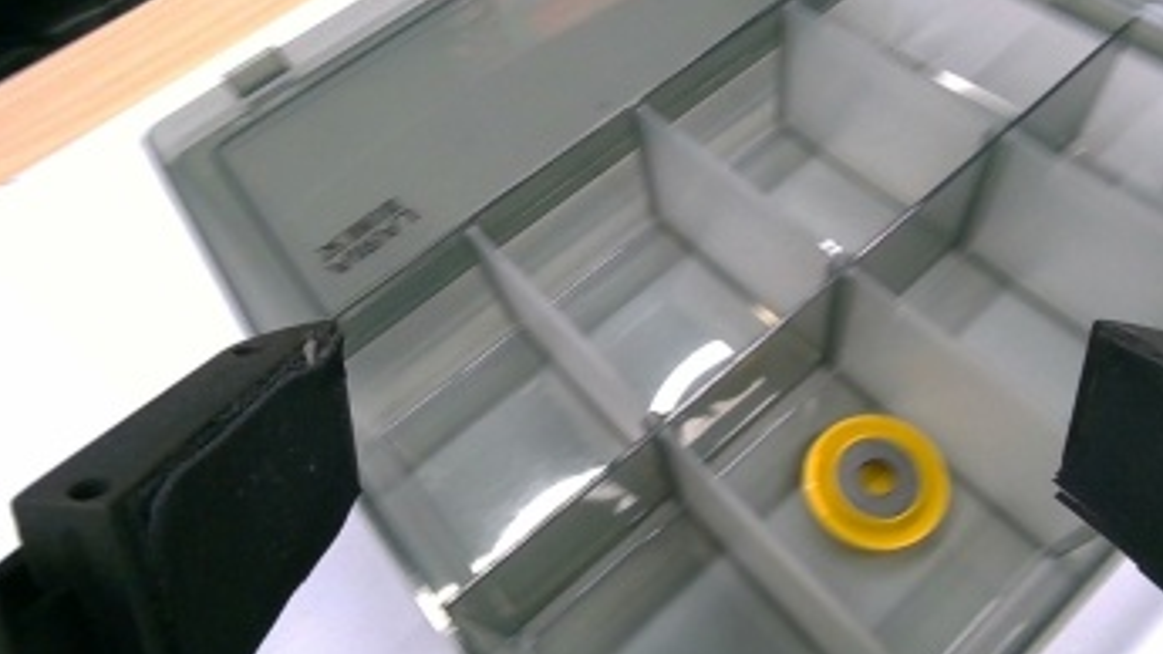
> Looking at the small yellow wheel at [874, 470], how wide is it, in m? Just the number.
0.030
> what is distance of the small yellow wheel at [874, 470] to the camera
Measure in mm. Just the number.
159
